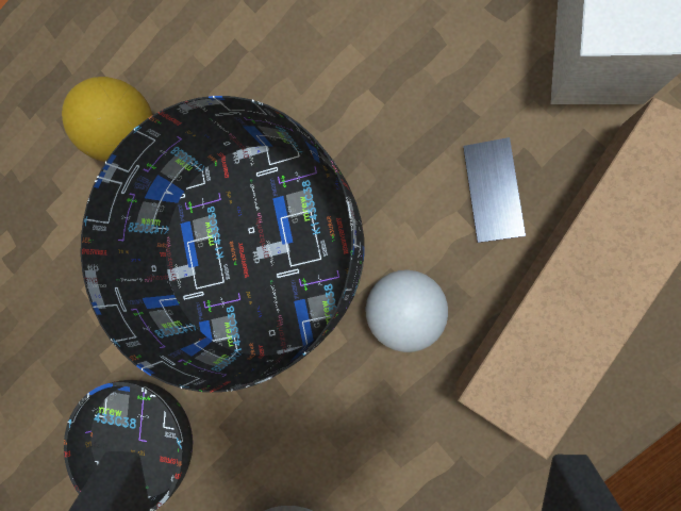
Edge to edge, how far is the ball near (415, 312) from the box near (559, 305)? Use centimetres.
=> 2.9
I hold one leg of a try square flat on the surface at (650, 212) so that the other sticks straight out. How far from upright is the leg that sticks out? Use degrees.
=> 0
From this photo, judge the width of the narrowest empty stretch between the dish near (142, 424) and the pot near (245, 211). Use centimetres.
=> 4.9
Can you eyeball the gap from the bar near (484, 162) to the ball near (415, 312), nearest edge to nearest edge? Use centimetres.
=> 4.5
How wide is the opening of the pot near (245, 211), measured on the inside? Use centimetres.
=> 18.5
